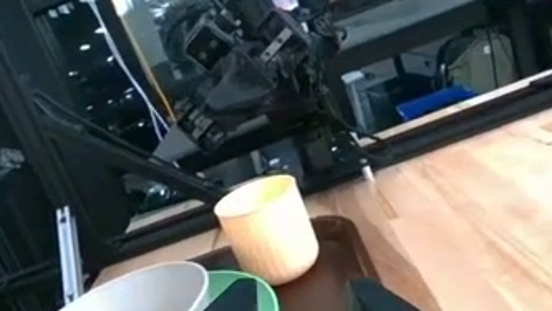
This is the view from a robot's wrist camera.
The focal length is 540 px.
> Guess how far point (x=479, y=43) is from the lens.
about 337.0 centimeters
> Is the camera closer to point (x=148, y=58) than to point (x=252, y=38)? (Y/N)
N
> Does point (x=201, y=275) sit beyond the 30 centimeters mark from the camera? (Y/N)
Y
> How much distance lies between point (x=201, y=275) and point (x=9, y=66), point to point?
about 46.9 centimeters
